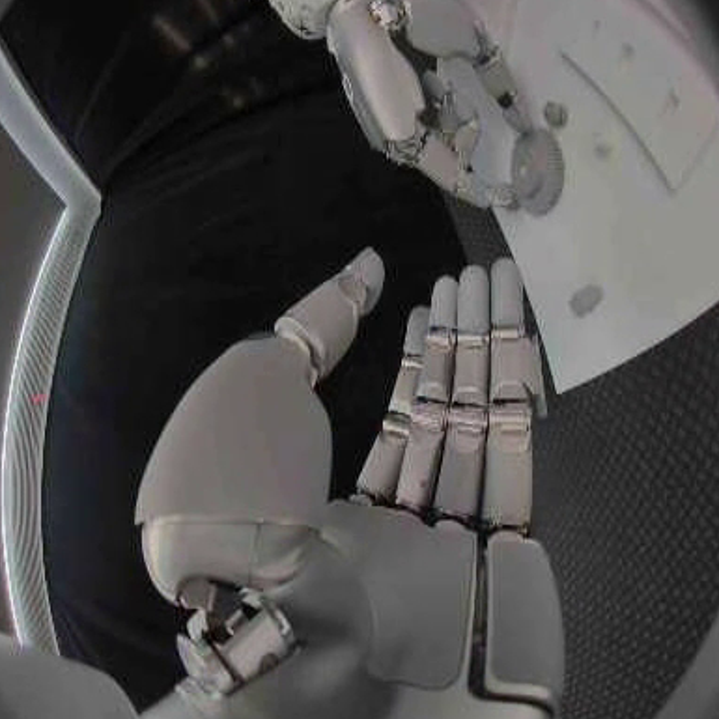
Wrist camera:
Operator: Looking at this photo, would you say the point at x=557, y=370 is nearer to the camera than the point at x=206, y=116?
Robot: yes
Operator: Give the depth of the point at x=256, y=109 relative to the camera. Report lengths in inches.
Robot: It's about 44.7 inches away.
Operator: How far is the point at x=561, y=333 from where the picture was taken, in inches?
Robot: Somewhere near 7.4 inches.
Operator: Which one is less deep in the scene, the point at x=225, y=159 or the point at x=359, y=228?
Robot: The closer one is the point at x=359, y=228.
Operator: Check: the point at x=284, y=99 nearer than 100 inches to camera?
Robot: yes
